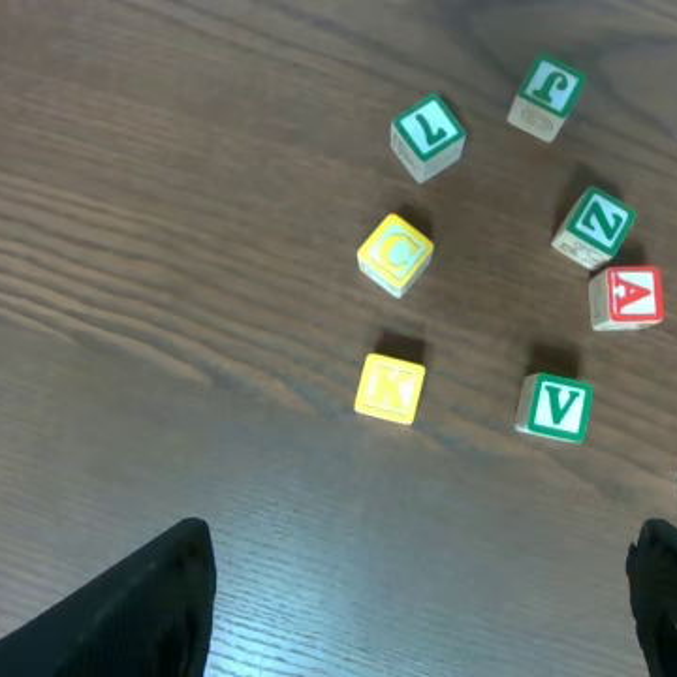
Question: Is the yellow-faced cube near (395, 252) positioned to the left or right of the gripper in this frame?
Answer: left

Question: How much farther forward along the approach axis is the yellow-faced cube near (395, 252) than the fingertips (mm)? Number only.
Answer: 232

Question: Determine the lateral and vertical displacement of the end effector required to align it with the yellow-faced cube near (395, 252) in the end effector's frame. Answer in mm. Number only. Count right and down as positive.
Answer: (-12, 27)

